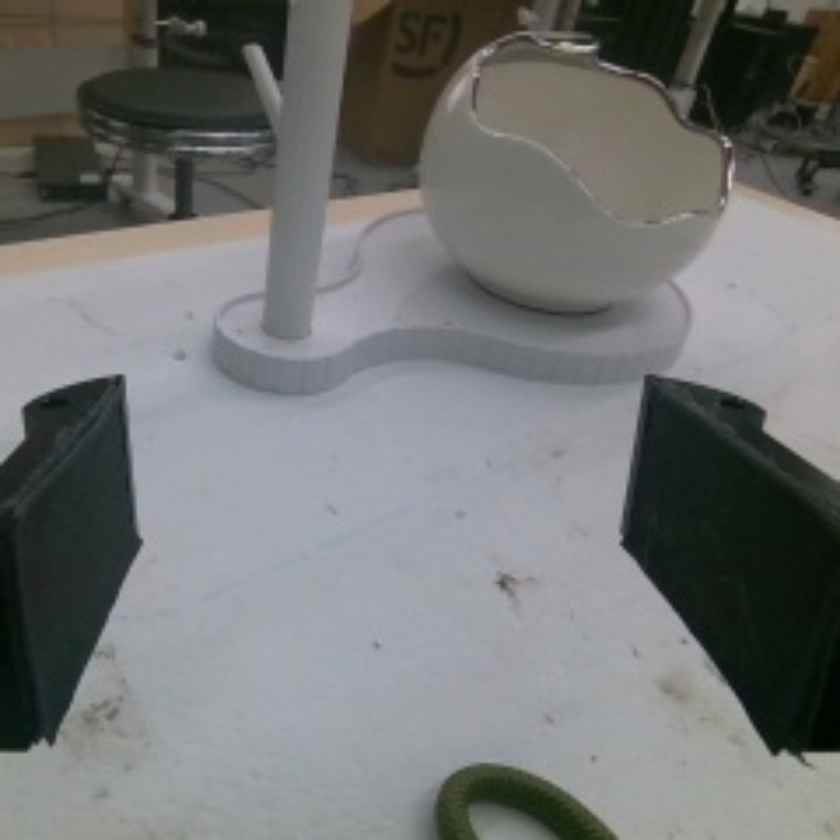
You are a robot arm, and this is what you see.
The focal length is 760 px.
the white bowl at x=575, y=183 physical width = 0.123 m.
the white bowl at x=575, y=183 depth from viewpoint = 0.291 m.
